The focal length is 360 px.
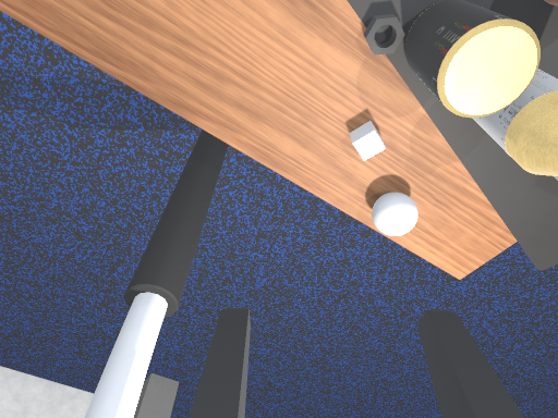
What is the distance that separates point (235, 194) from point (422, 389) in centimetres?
184.1

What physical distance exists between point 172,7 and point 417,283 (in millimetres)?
1621

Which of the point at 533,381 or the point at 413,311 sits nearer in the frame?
the point at 413,311

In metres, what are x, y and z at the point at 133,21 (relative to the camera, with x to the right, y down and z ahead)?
(-0.146, -0.189, 0.358)

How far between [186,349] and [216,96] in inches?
78.17

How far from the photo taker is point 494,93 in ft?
0.922

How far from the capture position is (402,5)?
34.2 cm

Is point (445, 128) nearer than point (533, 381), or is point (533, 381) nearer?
point (445, 128)

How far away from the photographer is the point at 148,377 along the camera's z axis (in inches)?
88.91

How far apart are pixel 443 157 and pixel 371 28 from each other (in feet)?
0.611

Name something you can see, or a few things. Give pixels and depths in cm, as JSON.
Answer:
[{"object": "ball", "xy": [395, 213], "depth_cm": 43.3}, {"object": "cube", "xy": [367, 140], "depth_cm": 39.9}, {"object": "bottle", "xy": [529, 126], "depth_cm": 27.5}, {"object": "can", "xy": [472, 57], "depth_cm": 26.5}, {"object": "nut", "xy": [393, 38], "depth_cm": 35.0}]

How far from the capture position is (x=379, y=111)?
40.7 cm

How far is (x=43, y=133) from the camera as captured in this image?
49.70 inches

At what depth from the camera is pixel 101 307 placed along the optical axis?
1.862 metres

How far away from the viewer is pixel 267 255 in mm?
1593

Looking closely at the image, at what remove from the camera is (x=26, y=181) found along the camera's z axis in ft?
4.560

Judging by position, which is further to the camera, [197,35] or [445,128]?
[445,128]

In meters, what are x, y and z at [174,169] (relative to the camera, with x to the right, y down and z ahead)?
(-0.389, -0.149, 1.335)
